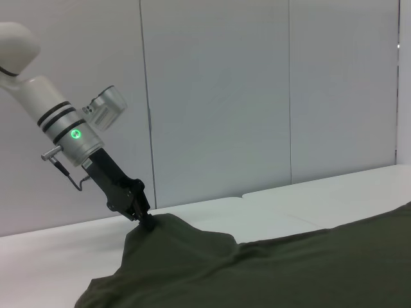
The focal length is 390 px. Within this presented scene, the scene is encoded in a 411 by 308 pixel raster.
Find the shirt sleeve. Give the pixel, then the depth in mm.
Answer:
(174, 240), 651 mm

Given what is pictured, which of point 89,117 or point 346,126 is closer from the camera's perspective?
point 89,117

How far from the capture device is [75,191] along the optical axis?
824 mm

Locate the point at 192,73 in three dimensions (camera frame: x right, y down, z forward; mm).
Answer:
(-38, -189, 901)

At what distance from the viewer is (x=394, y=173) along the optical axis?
1.119 m

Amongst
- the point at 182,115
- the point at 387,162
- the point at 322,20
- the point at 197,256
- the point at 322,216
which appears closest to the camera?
the point at 197,256

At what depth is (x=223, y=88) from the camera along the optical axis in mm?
941

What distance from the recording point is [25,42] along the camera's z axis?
1.923 feet

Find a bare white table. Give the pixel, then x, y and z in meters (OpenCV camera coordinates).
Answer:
(57, 256), at (-0.251, 0.168, 0.648)

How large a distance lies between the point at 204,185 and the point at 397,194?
44.2 centimetres

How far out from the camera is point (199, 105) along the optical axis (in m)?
0.919

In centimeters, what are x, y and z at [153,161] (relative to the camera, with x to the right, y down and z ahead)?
(-12.8, 1.3, 88.8)

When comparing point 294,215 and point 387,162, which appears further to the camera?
point 387,162

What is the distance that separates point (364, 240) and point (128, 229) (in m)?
0.426

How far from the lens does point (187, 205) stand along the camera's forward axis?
913mm

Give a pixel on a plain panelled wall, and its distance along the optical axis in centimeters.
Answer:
(256, 96), 98.7 centimeters

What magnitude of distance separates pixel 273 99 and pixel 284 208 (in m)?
0.309

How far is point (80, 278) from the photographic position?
0.562 m

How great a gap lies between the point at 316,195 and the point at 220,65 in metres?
0.386

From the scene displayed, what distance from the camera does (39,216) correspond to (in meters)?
0.799
